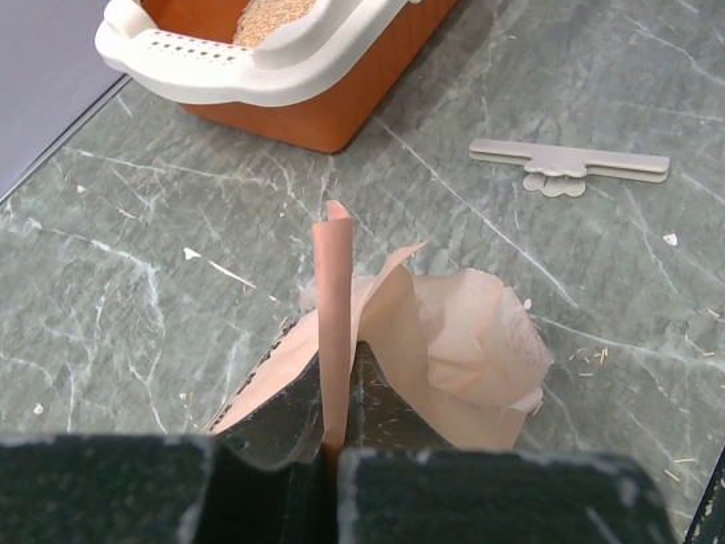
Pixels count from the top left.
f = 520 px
Which is nearer to us in this shot, pixel x=655, y=250 or pixel x=44, y=306? Reply in plain English. Pretty sure it's pixel x=655, y=250.
Need to know how much deeper pixel x=293, y=448 is than pixel x=4, y=522. Reply in plain English. 4.3 cm farther.
How far into the scene is pixel x=724, y=180, counting from the camera? Reply in plain English. Depth: 36.2 cm.
